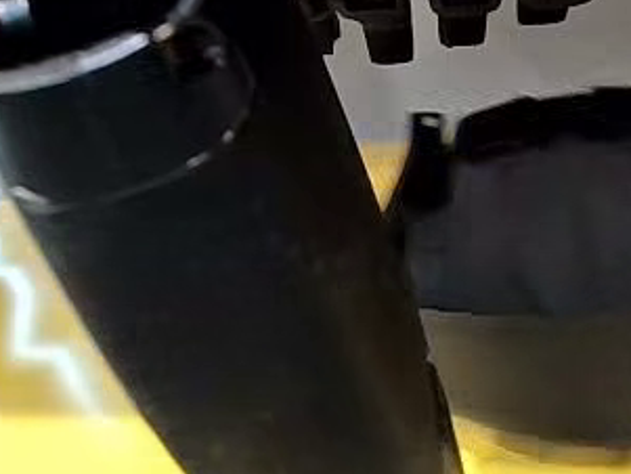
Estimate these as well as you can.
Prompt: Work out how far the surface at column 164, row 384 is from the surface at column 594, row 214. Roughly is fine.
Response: 204 mm.

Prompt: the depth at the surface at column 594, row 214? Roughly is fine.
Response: 233 mm.

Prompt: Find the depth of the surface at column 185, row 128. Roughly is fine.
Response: 59 mm.

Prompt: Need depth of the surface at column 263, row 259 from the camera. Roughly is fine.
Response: 65 mm.

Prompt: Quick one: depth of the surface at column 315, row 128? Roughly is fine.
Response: 65 mm.

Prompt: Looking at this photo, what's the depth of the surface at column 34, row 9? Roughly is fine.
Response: 65 mm.

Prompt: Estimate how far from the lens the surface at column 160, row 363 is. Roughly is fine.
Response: 70 mm.

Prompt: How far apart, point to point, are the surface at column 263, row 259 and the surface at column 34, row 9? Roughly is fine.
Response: 32 mm.

